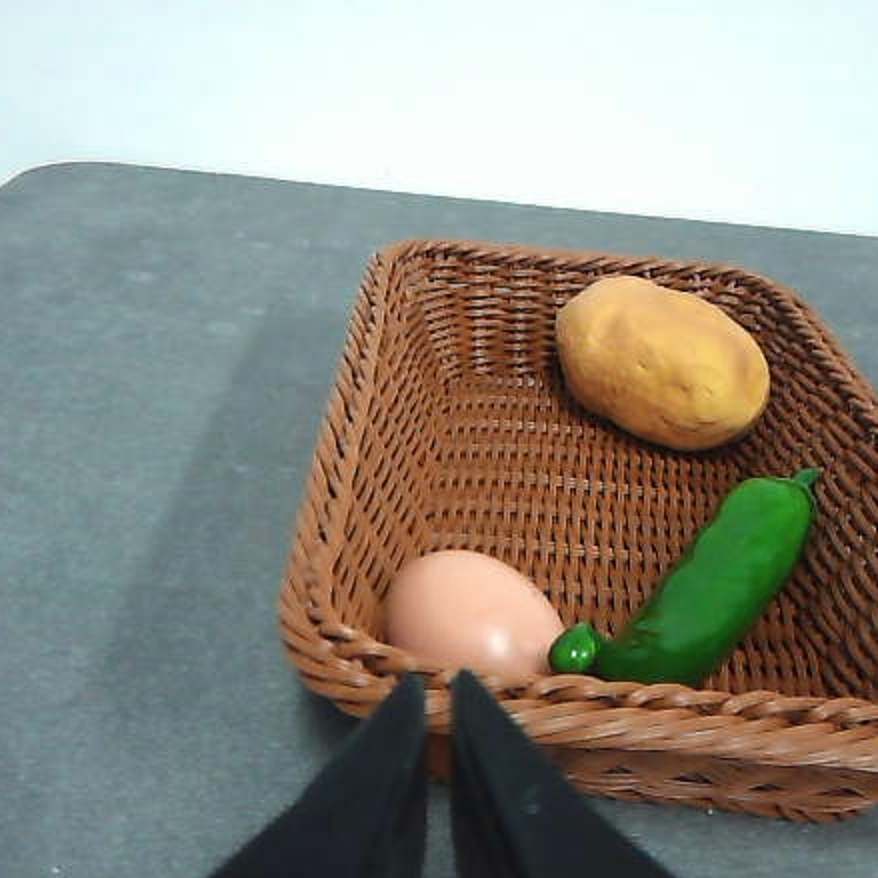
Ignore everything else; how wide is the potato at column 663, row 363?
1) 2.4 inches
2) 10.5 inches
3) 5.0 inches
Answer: 1
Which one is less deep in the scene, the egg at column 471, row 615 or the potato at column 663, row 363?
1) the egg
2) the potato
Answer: 1
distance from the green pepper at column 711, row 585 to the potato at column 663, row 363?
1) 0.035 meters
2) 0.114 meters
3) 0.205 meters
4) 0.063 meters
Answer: 2
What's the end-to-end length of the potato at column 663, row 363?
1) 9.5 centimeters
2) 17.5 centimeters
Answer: 1
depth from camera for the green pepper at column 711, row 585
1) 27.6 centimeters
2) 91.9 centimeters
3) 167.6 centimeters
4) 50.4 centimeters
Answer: 1
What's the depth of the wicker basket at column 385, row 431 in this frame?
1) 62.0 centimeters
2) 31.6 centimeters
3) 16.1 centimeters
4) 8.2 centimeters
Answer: 2
